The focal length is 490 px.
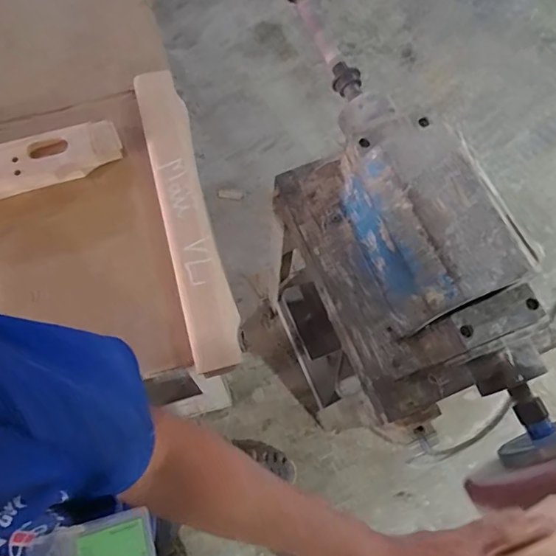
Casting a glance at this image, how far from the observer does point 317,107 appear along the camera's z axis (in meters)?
1.72

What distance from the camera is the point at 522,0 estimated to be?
193.5cm

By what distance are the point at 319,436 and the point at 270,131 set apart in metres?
1.04

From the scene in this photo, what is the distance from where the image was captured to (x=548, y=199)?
5.571 ft

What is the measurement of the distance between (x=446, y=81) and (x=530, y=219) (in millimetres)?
615

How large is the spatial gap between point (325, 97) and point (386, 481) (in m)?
1.26

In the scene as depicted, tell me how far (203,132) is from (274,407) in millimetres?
978

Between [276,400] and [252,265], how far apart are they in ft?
1.40

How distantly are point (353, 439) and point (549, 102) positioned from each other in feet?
4.64

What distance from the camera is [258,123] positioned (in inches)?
68.88

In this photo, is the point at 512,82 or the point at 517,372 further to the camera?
the point at 512,82

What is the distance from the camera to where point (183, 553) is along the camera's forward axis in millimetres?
1318

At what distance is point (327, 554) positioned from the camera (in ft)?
1.40

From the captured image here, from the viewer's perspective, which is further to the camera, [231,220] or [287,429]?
[231,220]

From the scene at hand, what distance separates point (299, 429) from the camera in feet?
4.73

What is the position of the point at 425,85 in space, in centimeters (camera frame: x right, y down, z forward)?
(55.5, -72.8, 184.5)

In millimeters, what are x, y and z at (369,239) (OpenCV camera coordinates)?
(134, -56, 711)

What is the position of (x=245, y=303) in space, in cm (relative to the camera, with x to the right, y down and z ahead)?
(-10.2, 8.1, 154.7)

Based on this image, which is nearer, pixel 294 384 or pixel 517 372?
pixel 517 372

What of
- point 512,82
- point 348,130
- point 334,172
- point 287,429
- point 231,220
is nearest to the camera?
point 348,130

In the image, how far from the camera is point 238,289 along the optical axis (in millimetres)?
1574

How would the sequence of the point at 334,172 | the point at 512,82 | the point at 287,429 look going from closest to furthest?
the point at 334,172 < the point at 287,429 < the point at 512,82

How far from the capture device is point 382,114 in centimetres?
72.1
